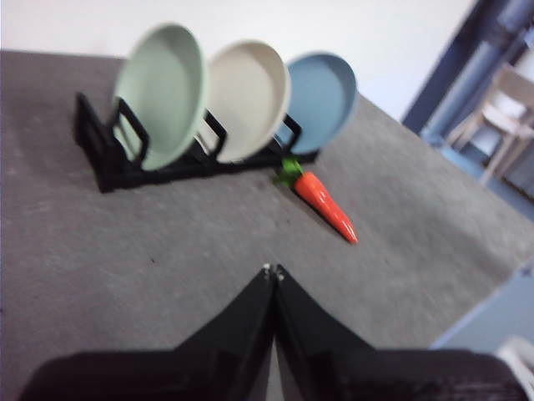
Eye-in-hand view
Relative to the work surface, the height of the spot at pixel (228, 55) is 140mm.
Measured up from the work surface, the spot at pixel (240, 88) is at 111mm.
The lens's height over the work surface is 361mm.
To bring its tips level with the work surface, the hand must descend 262mm.
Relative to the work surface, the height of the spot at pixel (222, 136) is 66mm.
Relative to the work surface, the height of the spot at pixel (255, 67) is 146mm.
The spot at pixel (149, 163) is 33mm above the work surface.
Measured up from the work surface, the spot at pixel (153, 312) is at 0mm.
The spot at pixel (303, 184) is 28mm above the work surface.
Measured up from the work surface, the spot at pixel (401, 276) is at 0mm.
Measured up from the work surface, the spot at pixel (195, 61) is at 163mm.
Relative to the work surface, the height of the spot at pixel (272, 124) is 113mm.
